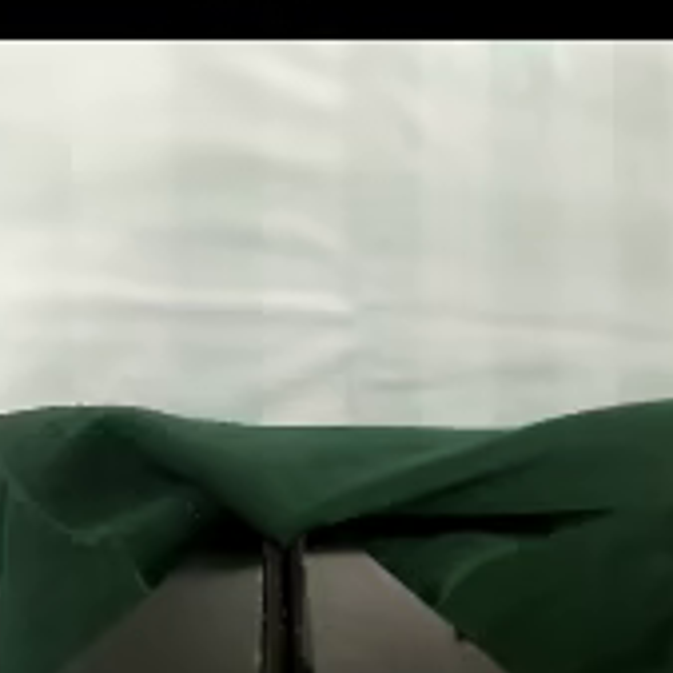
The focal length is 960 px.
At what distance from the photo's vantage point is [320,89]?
16.33 inches

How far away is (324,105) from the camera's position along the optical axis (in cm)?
41.5

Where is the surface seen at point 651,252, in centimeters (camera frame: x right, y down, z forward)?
(16.0, -4.2, 49.6)

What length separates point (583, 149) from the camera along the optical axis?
0.48 metres

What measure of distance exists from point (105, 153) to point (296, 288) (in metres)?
0.09

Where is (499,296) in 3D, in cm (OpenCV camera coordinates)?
(7.5, -1.8, 44.9)

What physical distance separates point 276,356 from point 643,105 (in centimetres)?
24.7

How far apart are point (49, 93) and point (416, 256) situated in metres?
0.17

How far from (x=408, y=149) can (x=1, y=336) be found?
0.20 m

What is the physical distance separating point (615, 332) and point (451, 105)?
5.44 inches

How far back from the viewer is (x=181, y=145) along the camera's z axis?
38.3 cm

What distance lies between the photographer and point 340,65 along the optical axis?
1.379 feet

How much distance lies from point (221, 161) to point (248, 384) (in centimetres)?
9.1

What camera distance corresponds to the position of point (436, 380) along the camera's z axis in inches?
16.83

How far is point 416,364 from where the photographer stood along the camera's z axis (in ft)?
1.39

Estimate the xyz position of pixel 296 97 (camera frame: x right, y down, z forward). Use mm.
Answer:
(-17, -101, 409)

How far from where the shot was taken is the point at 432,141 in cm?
43.9

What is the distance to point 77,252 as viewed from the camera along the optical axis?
358 millimetres
